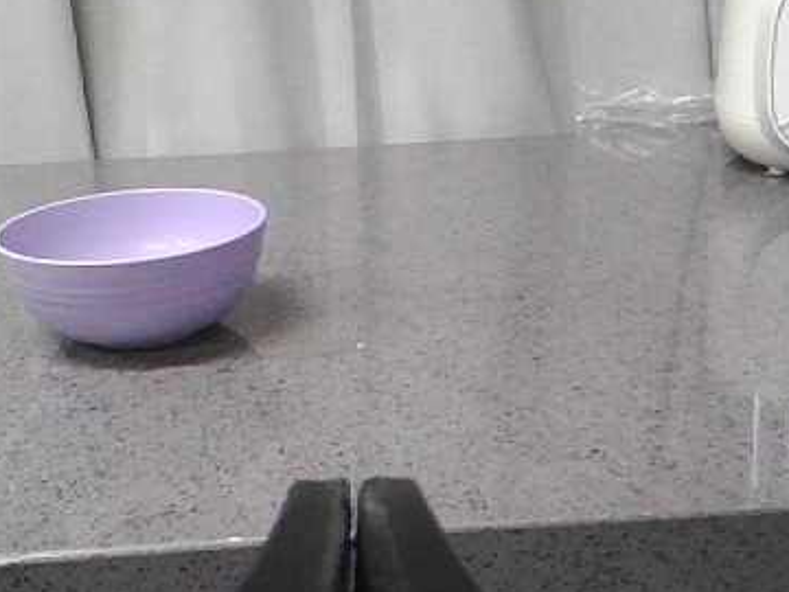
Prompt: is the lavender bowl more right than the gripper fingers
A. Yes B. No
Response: B.

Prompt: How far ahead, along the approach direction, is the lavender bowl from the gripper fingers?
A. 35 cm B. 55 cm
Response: A.

